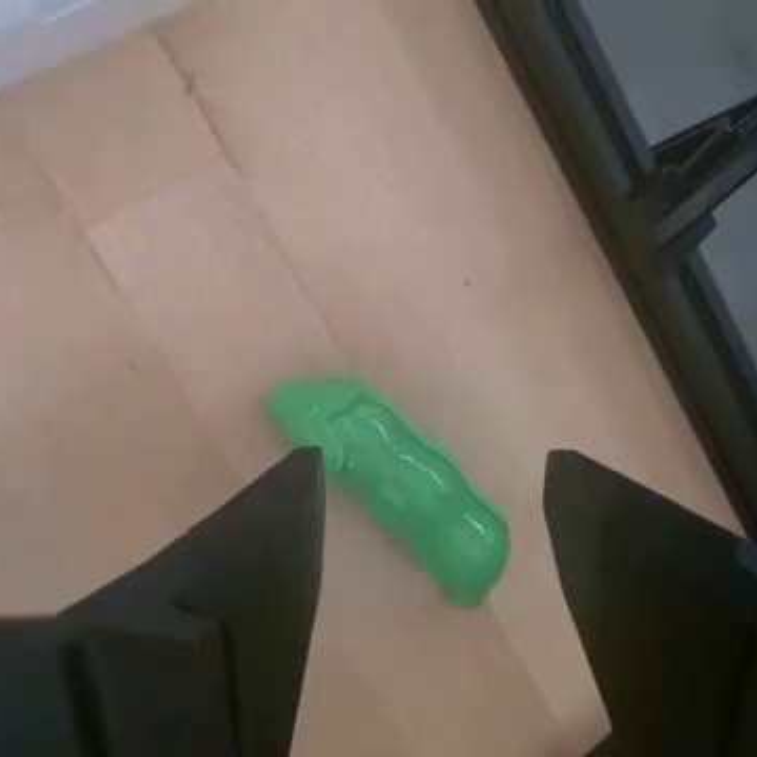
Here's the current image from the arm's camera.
Compared with the fingertips, the black frame rail at (676, 316) sits off to the side by 95 mm to the right.
The z-distance from the camera to the black frame rail at (676, 316) is 227 mm.
